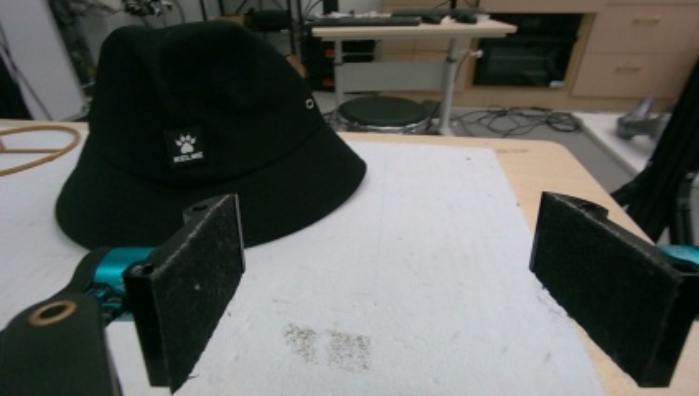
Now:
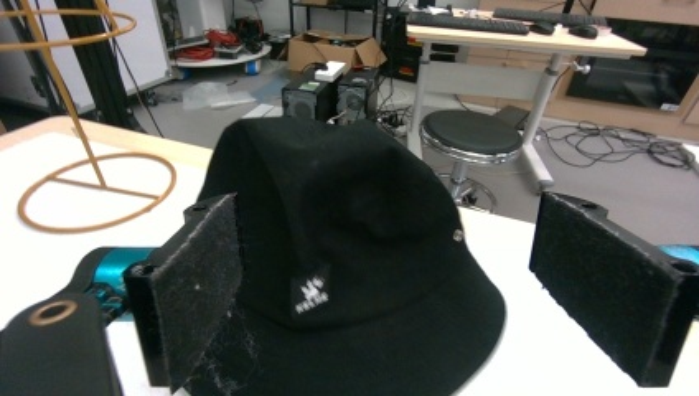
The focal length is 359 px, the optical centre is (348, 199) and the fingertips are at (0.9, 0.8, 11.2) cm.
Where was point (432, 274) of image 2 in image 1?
[293, 135]
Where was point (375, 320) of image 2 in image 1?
[248, 173]
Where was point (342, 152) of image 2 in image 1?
[192, 32]
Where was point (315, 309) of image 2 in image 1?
[192, 162]
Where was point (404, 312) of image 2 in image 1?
[272, 165]
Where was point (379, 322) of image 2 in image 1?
[252, 174]
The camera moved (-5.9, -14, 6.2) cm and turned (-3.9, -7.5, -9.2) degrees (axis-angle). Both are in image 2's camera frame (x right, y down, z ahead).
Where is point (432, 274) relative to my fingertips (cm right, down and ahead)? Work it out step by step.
Match in image 1: (293, 135)
Lens distortion: small
Without the rotation = (293, 135) rotated by (3.9, 7.5, 9.2) degrees = (353, 106)
Disparity in y = 106 - 274 = -168 px
Pixels from centre = 106 - 199 = -93 px
Depth = (focal length * move down - pixels from centre * move ahead) / disparity = (359 * (-14) - (-93) * 6.2) / (-168) = (-5026 - (-576.6)) / (-168) = -4449.4 / (-168) = 26.5 cm
Right of the camera = (x - centre x) * depth / focal length = (432 - 348) * 26.5 / 359 = 6.2 cm
Down from the camera = (y - centre y) * depth / focal length = (274 - 199) * 26.5 / 359 = 5.5 cm
Offset = (right, down, depth) - fingertips = (6.2, 5.5, 26.5) - (0.9, 0.8, 11.2) = (5.3, 4.7, 15.3) cm
Between the fingers? no
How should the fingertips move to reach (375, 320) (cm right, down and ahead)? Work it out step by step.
Match in image 1: (248, 173)
Lens distortion: small
Without the rotation = (248, 173) rotated by (3.9, 7.5, 9.2) degrees = (304, 138)
Disparity in y = 138 - 320 = -182 px
Pixels from centre = 138 - 199 = -61 px
Depth = (focal length * move down - pixels from centre * move ahead) / disparity = (359 * (-14) - (-61) * 6.2) / (-182) = (-5026 - (-378.2)) / (-182) = -4647.8 / (-182) = 25.5 cm
Right of the camera = (x - centre x) * depth / focal length = (375 - 348) * 25.5 / 359 = 1.9 cm
Down from the camera = (y - centre y) * depth / focal length = (320 - 199) * 25.5 / 359 = 8.6 cm
Offset = (right, down, depth) - fingertips = (1.9, 8.6, 25.5) - (0.9, 0.8, 11.2) = (1.0, 7.8, 14.3) cm
Between the fingers? no
